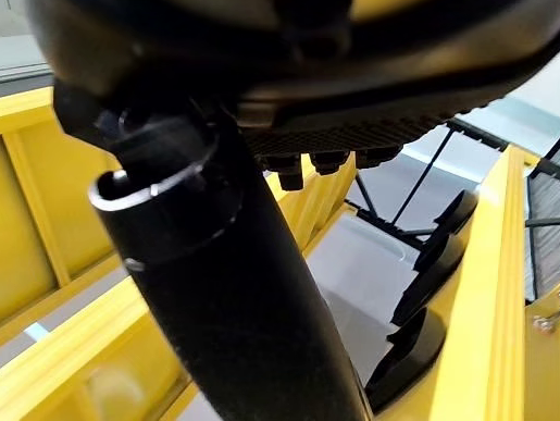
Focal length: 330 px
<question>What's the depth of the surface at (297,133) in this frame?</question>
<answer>Roughly 6.9 cm from the viewpoint.</answer>
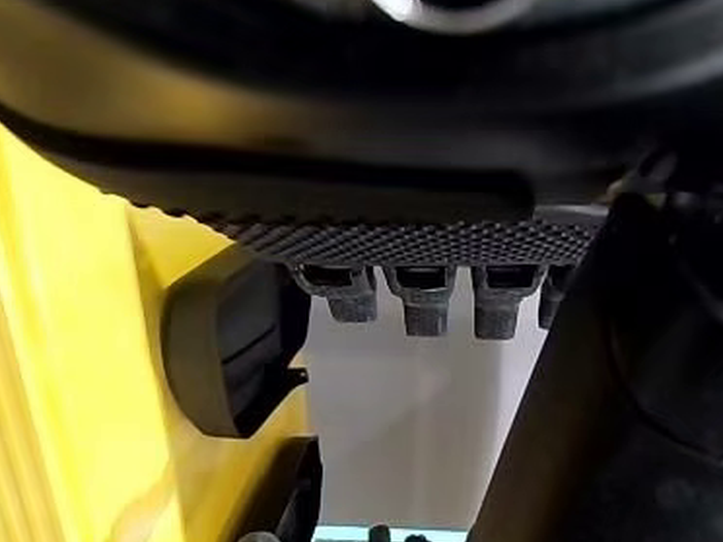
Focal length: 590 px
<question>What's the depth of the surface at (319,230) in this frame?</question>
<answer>Roughly 9.0 cm from the viewpoint.</answer>
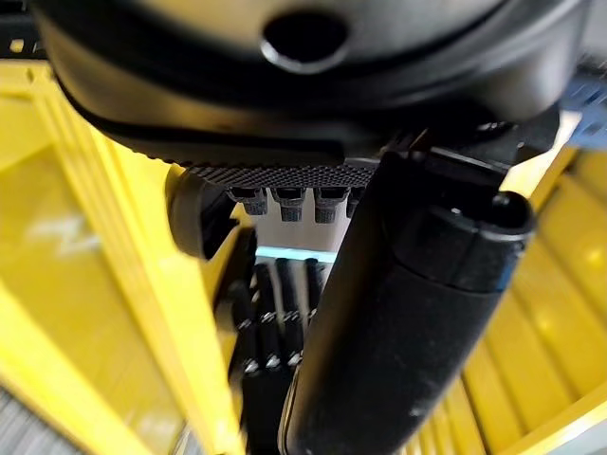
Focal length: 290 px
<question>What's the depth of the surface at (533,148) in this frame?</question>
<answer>Roughly 6.3 cm from the viewpoint.</answer>
